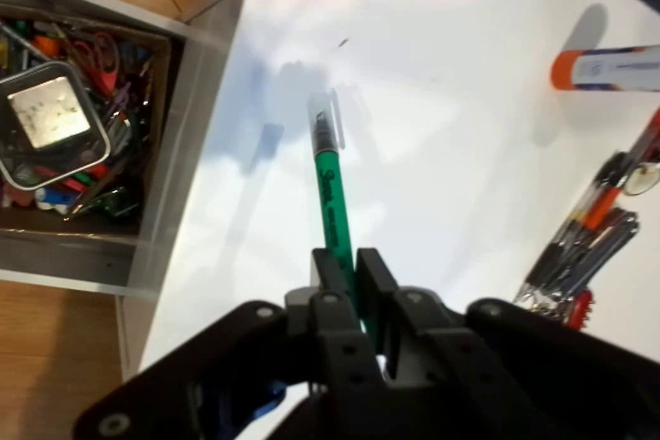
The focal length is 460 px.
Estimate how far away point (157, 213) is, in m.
0.432
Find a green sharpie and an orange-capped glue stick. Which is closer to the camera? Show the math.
Green sharpie: at (336, 208), depth ≈ 17.5 cm
Orange-capped glue stick: at (618, 68), depth ≈ 29.3 cm
Compare the depths: 17.5 < 29.3
Closer to the camera: green sharpie
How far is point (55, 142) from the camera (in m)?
0.532
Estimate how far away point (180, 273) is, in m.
0.296
